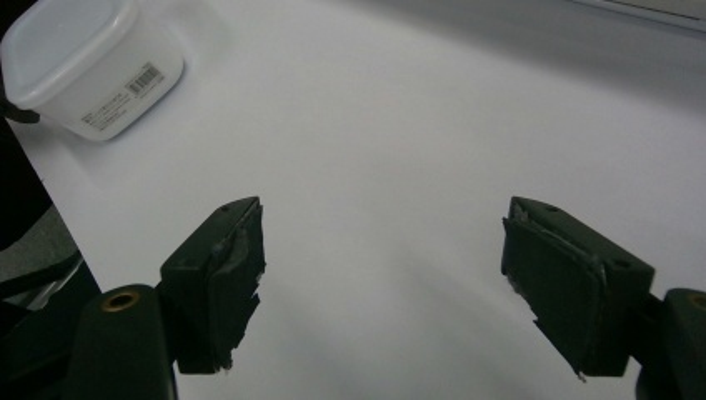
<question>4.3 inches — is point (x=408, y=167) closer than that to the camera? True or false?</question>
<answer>False</answer>
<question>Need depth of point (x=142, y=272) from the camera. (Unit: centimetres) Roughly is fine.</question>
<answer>It's 23 centimetres away.</answer>
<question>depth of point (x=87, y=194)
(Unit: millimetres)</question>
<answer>The camera is 282 millimetres from point (x=87, y=194).</answer>
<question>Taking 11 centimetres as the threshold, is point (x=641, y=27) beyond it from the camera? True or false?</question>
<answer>True</answer>
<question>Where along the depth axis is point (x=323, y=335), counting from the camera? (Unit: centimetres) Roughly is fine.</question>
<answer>About 18 centimetres from the camera.</answer>
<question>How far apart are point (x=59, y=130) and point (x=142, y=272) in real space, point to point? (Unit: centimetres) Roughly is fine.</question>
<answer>Around 20 centimetres, point to point.</answer>
